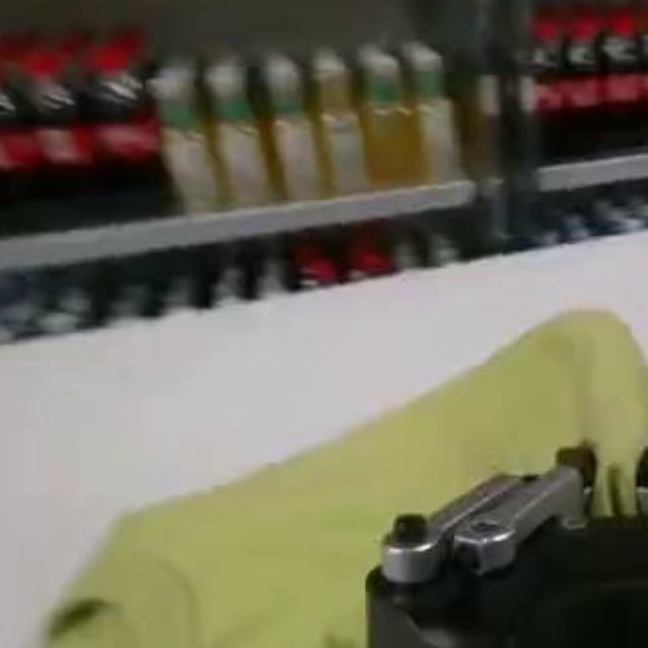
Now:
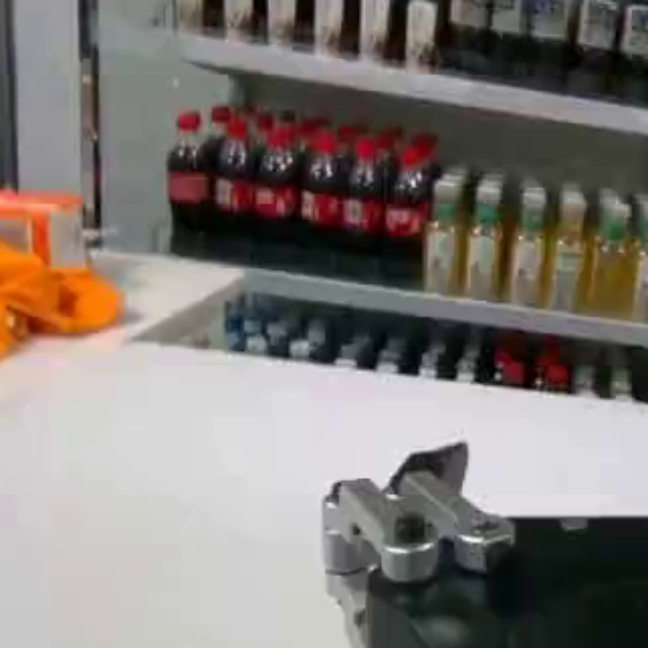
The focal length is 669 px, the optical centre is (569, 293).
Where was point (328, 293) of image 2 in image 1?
[67, 250]
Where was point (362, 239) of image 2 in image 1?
[85, 174]
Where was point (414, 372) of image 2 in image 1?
[208, 307]
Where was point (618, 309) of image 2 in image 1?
[416, 175]
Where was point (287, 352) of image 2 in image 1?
[43, 332]
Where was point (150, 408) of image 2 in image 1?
out of view
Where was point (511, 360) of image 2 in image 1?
[318, 260]
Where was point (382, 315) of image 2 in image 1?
[155, 255]
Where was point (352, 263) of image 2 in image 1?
[85, 206]
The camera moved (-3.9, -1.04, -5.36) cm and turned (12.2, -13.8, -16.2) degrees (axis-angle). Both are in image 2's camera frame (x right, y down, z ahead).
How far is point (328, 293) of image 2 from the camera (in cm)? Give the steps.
Match in image 1: (67, 250)
Lens distortion: too large to triangulate
Depth by eye ≈ 110.7 cm
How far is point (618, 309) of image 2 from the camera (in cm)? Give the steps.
Match in image 1: (416, 175)
Lens distortion: small
Without the rotation = (416, 175) rotated by (-12.2, 13.8, 16.2) degrees = (597, 304)
Parallax in x = 597 - 618 = -21 px
Pixels from centre = 597 - 569 = 28 px
Depth = (focal length * move right - pixels from centre * move ahead) / parallax = (669 * (-3.9) - 28 * (-5.36)) / (-21) = (-2609.1 - (-150.08)) / (-21) = -2459.02 / (-21) = 117.1 cm
